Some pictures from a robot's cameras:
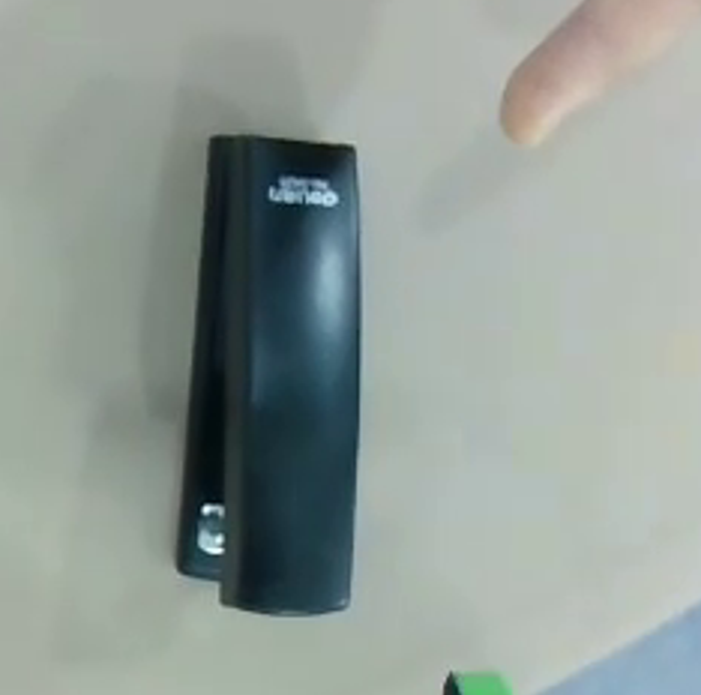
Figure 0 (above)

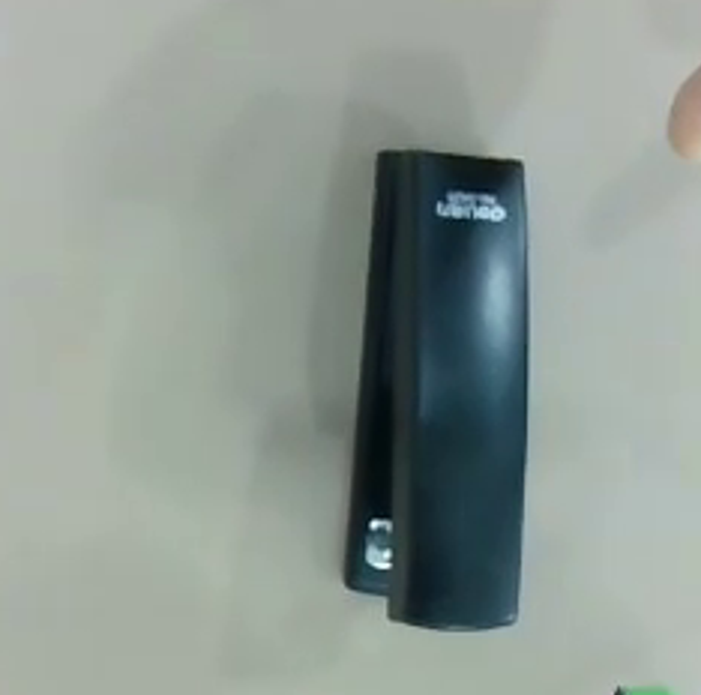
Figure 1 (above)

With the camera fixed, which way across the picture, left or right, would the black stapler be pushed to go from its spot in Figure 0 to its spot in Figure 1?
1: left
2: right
2: right
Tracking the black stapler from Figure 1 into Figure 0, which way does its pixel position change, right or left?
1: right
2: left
2: left
